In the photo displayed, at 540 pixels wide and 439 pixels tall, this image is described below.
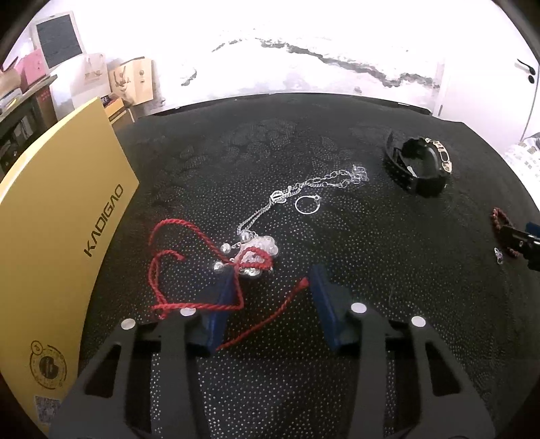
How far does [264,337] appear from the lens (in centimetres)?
10.3

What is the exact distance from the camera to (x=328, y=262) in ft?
0.43

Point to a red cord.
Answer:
[172, 253]

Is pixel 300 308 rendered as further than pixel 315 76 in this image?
No

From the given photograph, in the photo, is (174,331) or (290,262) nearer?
(174,331)

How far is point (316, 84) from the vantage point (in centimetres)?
123.2

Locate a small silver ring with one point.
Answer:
(306, 205)

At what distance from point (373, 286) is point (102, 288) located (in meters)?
0.20

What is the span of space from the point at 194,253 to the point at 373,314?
11.8cm

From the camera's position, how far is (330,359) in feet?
0.30

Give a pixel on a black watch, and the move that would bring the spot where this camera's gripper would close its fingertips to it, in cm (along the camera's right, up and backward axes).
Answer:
[419, 168], offset (16.1, 8.9, -4.7)

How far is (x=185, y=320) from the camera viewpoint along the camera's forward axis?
2.71 inches

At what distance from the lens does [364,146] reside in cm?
21.5

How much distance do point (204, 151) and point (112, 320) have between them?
0.19 m

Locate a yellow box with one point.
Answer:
(50,236)

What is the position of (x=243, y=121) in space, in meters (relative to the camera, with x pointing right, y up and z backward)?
(-0.037, 0.134, -0.263)

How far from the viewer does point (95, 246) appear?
12.4 centimetres

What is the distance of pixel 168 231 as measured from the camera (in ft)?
0.50

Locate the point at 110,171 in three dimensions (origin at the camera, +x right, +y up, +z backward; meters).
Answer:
(-0.143, 0.043, -0.142)

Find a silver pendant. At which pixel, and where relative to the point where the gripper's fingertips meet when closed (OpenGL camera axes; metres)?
(256, 253), offset (-0.009, 0.012, -0.001)

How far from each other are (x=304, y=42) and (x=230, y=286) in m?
1.51

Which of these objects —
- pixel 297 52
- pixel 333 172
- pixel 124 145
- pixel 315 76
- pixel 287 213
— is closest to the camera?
pixel 287 213
